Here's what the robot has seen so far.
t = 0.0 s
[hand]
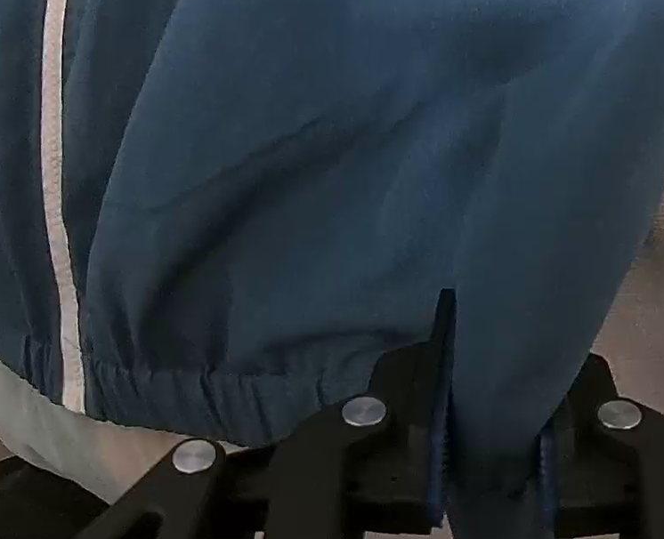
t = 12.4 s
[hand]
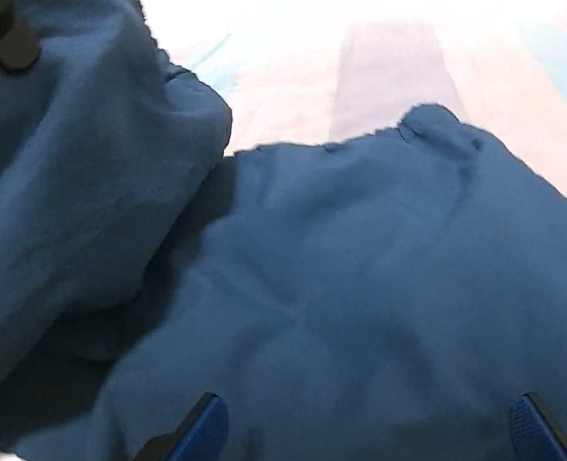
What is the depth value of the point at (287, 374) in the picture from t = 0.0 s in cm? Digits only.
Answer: 15.5
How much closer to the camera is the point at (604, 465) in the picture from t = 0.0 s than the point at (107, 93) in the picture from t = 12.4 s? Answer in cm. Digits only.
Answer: 7.6
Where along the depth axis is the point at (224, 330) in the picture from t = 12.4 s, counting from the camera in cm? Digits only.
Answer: 16.3
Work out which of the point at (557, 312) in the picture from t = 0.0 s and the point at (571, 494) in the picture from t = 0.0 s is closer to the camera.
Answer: point at (571, 494) in the picture from t = 0.0 s
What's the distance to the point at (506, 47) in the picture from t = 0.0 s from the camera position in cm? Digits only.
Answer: 9.1
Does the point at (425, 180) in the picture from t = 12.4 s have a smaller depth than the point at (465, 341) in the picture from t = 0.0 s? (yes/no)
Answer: No
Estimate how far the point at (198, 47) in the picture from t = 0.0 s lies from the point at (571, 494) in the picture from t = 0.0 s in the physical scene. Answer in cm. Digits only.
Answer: 11.6
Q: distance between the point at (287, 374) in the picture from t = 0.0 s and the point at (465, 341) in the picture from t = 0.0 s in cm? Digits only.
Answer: 7.3
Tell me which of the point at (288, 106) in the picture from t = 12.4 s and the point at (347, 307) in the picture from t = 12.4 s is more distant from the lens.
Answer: point at (288, 106) in the picture from t = 12.4 s
